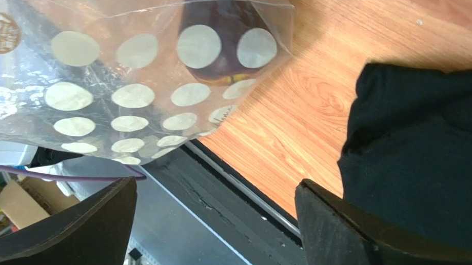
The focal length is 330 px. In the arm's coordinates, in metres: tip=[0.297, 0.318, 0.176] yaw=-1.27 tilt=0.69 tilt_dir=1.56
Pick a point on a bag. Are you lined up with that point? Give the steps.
Bag: at (97, 59)
Going straight down, the gripper lands at: (350, 57)
Gap right in the picture: about -0.101 m
Gap up in the picture: about 0.024 m
Picture right, in the arm's axes = (cos(yaw), sin(yaw)) = (cos(-1.27), sin(-1.27)) = (0.296, -0.955)
Picture up, in the arm's axes = (-sin(yaw), cos(yaw)) = (0.955, 0.296)
Move = gap right * picture right + gap up * picture up = -0.101 * (0.296, -0.955) + 0.024 * (0.955, 0.296) = (-0.007, 0.104) m
New position = tip + move = (0.297, 0.318) + (-0.007, 0.104) = (0.290, 0.422) m
Distance to move = sqrt((-0.007)^2 + 0.104^2) = 0.104 m
Lined up (within 0.02 m)? 0.104 >= 0.02, so no
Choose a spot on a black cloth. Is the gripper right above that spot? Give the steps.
Black cloth: at (443, 161)
Going straight down, the gripper lands at: (350, 57)
Gap right in the picture: about 0.085 m
Gap up in the picture: about -0.047 m
Picture right, in the arm's axes = (cos(yaw), sin(yaw)) = (cos(-1.27), sin(-1.27)) = (0.296, -0.955)
Picture up, in the arm's axes = (-sin(yaw), cos(yaw)) = (0.955, 0.296)
Move = gap right * picture right + gap up * picture up = 0.085 * (0.296, -0.955) + (-0.047) * (0.955, 0.296) = (-0.020, -0.095) m
New position = tip + move = (0.297, 0.318) + (-0.020, -0.095) = (0.277, 0.223) m
Distance to move = sqrt((-0.020)^2 + (-0.095)^2) = 0.097 m
Lined up (within 0.02 m)? 0.097 >= 0.02, so no
